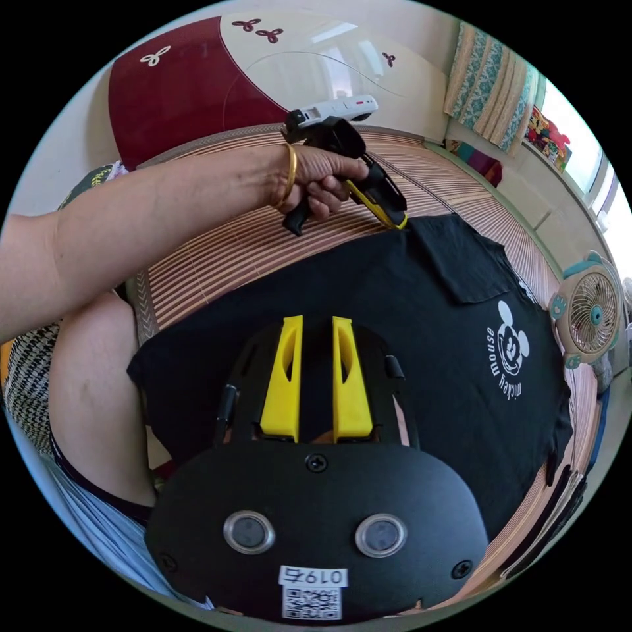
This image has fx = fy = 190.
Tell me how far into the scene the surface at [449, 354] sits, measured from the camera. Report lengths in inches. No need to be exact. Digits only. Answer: 9
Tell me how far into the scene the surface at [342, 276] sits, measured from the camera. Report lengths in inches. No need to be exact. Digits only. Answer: 11
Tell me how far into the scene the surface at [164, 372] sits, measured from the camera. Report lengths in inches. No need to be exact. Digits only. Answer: 8
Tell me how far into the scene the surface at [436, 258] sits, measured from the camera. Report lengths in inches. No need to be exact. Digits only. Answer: 12
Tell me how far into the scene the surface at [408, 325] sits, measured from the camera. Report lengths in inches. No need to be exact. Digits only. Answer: 10
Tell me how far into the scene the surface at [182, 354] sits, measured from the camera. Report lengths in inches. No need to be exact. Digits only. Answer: 8
